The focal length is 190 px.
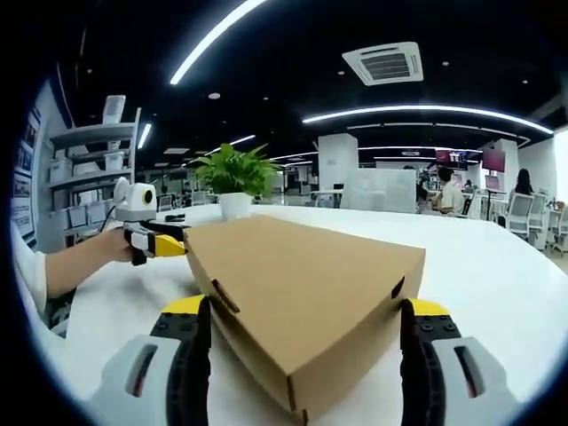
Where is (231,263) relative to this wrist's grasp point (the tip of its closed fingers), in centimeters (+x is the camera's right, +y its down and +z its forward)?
(-6.3, -2.0, 0.6)

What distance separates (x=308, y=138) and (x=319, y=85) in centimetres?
254.9

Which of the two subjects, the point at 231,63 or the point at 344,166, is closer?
the point at 231,63

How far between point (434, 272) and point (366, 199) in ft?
2.737

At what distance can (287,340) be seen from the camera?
2.50 inches

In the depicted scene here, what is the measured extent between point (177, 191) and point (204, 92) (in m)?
3.485

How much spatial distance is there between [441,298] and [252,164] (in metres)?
0.743

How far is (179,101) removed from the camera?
2.448 metres

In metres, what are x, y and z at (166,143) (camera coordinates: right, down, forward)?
(-3.784, -2.125, 4.049)

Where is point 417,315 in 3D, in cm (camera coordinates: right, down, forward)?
(6.4, 5.3, 7.4)

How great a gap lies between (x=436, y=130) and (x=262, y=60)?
15.460ft

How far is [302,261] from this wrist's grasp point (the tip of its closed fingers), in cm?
2.5

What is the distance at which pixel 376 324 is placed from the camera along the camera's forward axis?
8.3 cm

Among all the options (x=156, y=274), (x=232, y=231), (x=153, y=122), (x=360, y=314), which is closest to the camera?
(x=360, y=314)

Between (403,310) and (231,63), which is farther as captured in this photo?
(231,63)

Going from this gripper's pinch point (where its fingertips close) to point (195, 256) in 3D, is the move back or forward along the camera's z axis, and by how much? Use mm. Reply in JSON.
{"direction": "forward", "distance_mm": 21}

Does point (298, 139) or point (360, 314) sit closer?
point (360, 314)

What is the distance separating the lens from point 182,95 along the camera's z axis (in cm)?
228.9

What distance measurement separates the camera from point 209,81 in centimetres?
211.5

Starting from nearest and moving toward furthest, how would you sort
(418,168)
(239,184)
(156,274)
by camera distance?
(156,274)
(239,184)
(418,168)

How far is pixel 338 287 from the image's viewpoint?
100 millimetres

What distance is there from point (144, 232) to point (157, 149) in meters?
6.093

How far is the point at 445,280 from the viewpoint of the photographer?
0.229 metres

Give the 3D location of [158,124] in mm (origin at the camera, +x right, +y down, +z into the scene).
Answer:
(-3199, -2121, 2964)

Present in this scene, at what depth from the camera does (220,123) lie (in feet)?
12.544

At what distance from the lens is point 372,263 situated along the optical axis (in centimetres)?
12.4

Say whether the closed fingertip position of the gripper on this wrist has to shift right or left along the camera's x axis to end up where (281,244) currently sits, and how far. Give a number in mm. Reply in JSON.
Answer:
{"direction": "left", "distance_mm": 27}
